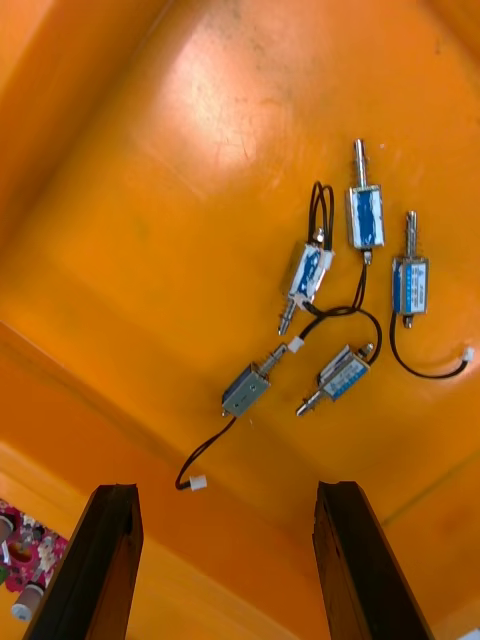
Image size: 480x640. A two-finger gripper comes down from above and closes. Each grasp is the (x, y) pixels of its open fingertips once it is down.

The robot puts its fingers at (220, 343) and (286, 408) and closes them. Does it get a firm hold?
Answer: Yes

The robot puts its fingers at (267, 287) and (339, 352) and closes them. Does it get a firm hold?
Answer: No

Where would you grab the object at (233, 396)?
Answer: [[238, 349], [285, 384]]

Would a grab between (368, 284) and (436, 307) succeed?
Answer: Yes

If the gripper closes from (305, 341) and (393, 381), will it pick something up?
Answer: Yes

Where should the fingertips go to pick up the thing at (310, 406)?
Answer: [[311, 325], [408, 371]]

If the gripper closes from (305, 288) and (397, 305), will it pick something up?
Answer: No

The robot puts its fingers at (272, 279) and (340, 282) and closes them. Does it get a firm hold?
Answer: Yes

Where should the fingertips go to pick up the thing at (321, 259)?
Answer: [[268, 276], [339, 288]]

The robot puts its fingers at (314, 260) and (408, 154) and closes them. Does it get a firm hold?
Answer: No

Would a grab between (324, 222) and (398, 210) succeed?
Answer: Yes

